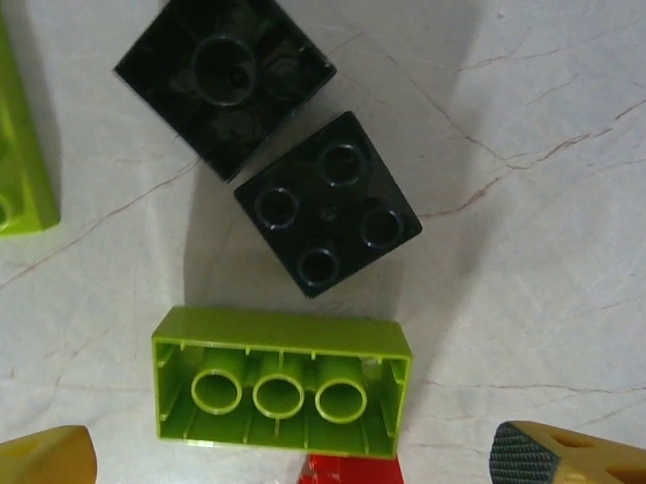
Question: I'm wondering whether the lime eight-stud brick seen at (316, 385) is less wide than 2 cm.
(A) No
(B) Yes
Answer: (A)

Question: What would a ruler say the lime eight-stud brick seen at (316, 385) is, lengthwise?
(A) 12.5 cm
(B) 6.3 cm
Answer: (B)

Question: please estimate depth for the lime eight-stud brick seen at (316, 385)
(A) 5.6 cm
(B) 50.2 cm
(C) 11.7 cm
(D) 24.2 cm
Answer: (C)

